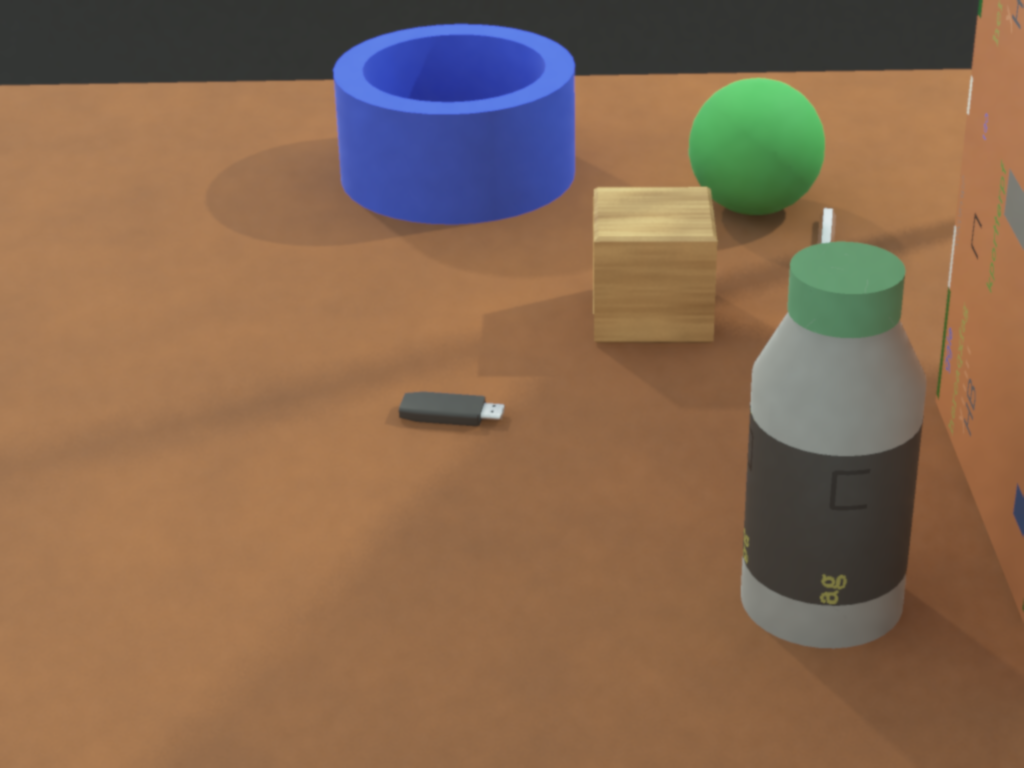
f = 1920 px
[request] Of the spot at (819, 442) and the block at pixel (654, 265), which one is farther from the camera?
[reply] The block at pixel (654, 265)
[request] Give the depth of the plug at pixel (448, 408) relative to the camera. (Unit: centimeters) Roughly is fine.
[reply] 65 cm
[request] quick q: the spot at (361, 139) under 120 cm from the cam?
[reply] Yes
[request] ok so the spot at (895, 495) and the spot at (351, 249), which one is further away from the camera in this shot
[reply] The spot at (351, 249)
[request] Measure the straight-line distance from the spot at (414, 384) to the ball at pixel (757, 146). (Unit: centimeters) Roughly is fine.
[reply] 18 cm
